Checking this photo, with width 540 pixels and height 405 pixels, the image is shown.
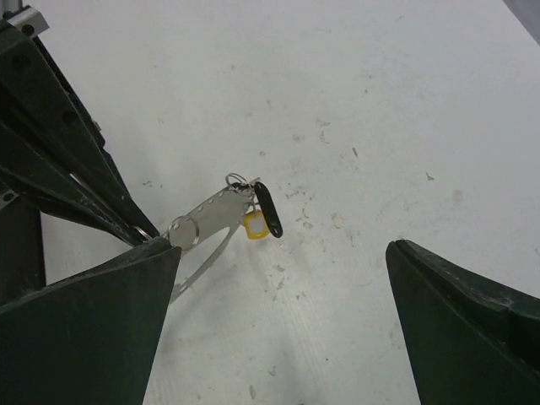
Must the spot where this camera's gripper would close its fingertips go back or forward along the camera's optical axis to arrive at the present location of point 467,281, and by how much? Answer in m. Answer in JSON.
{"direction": "back", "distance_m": 0.057}

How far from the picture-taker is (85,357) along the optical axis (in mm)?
86

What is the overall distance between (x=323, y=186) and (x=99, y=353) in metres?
0.34

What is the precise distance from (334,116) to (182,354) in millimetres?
315

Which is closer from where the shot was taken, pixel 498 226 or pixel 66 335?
pixel 66 335

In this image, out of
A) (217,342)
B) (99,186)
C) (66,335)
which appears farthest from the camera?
(217,342)

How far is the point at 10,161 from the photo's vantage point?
179 mm

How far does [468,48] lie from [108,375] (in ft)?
1.98

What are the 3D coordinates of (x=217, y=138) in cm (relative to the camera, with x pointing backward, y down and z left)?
(-43.1, -7.4, 6.1)

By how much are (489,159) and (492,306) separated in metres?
0.43

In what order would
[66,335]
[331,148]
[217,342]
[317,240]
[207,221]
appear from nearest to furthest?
[66,335], [207,221], [217,342], [317,240], [331,148]

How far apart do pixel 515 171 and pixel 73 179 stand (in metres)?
0.47

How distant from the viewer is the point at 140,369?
11.7cm

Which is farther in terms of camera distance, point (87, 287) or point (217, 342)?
point (217, 342)

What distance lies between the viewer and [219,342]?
33.7 cm

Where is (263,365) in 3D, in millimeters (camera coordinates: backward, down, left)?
(-330, 147, 5)

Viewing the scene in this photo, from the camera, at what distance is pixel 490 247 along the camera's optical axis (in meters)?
0.39

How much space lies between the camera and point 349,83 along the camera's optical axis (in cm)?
47.7

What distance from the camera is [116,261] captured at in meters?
0.11

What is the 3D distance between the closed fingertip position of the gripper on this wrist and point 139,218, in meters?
0.10

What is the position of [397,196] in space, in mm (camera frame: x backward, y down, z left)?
(-409, -7, -146)

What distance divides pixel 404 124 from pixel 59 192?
392 millimetres

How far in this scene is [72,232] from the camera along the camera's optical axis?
37.6 cm

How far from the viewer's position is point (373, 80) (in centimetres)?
48.1

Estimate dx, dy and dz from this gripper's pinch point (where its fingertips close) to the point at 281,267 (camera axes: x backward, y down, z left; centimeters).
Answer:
(-22.0, 4.7, -0.7)

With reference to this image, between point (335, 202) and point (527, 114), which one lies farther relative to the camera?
point (527, 114)

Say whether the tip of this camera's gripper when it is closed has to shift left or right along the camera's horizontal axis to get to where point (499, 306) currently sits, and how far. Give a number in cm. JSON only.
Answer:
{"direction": "right", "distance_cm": 4.4}
